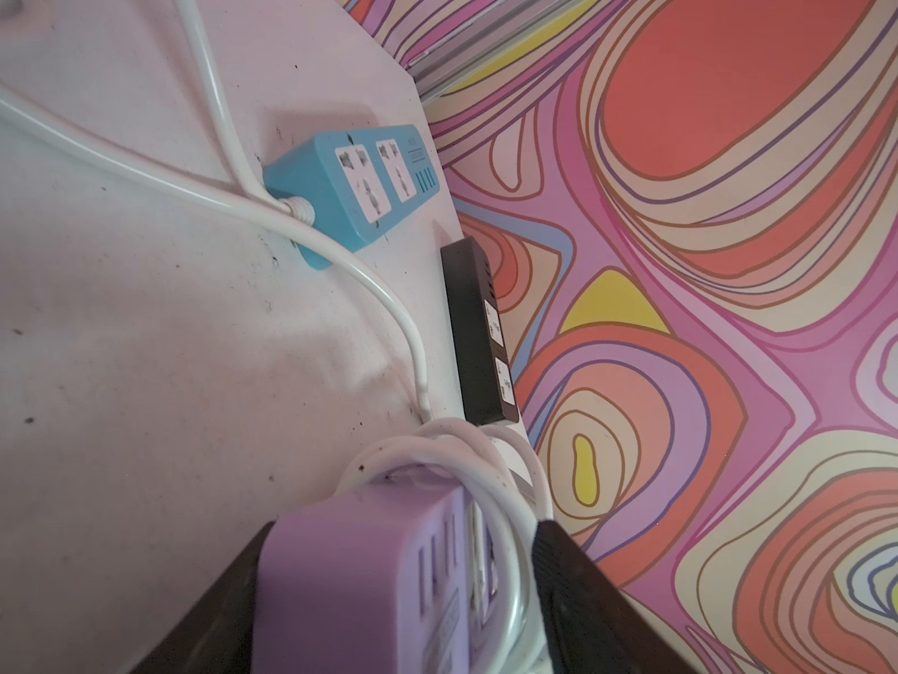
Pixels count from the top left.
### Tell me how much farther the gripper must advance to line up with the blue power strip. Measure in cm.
Projected onto the approach axis, the distance from the fingertips to the blue power strip comes to 14.3 centimeters.

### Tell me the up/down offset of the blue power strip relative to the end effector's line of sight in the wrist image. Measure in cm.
Measured in the wrist cam image, the blue power strip's vertical distance from the end effector's aim line is 6.8 centimeters up.

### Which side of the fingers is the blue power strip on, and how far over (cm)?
For the fingers to line up with the blue power strip, the hand should shift 2.3 centimeters left.

